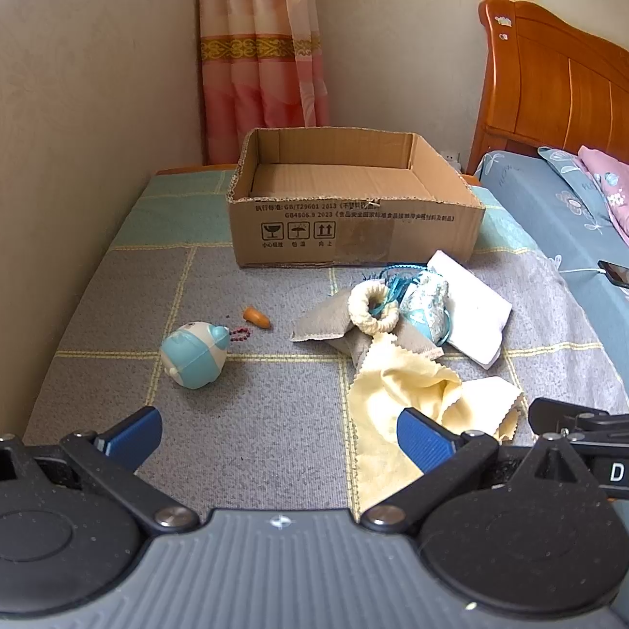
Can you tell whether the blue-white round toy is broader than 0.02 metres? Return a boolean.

True

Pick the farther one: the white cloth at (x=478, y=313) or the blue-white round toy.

The white cloth lies farther out.

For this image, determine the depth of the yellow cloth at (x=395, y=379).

Roughly 0.224 metres.

